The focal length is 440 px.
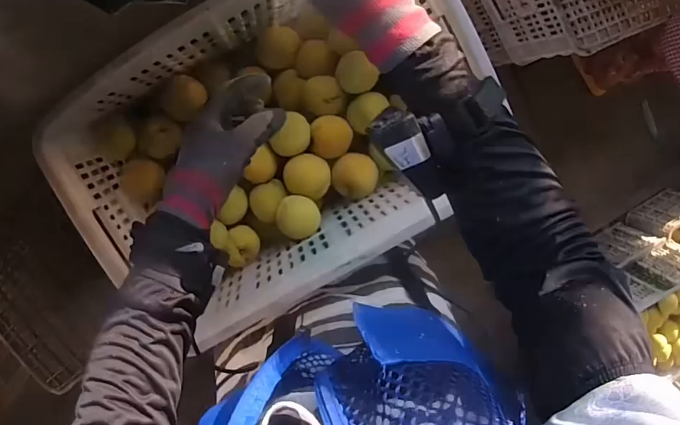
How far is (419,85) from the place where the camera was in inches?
11.58

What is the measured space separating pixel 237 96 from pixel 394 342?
0.292 metres

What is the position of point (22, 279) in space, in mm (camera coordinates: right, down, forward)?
(-696, 118, 771)

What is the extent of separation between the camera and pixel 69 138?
505mm

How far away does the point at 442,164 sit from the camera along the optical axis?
311 mm

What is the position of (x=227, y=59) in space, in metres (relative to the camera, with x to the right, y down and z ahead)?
(-0.181, -0.254, 0.671)

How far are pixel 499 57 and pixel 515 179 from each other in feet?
3.034

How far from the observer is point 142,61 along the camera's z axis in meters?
0.475

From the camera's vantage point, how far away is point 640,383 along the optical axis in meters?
0.198

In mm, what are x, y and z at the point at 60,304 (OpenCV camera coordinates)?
(-596, 173, 783)

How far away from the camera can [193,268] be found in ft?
1.211

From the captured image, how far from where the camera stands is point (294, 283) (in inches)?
21.33

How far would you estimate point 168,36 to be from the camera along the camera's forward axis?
455 millimetres

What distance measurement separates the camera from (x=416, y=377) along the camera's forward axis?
0.236m

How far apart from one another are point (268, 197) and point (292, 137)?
99 millimetres
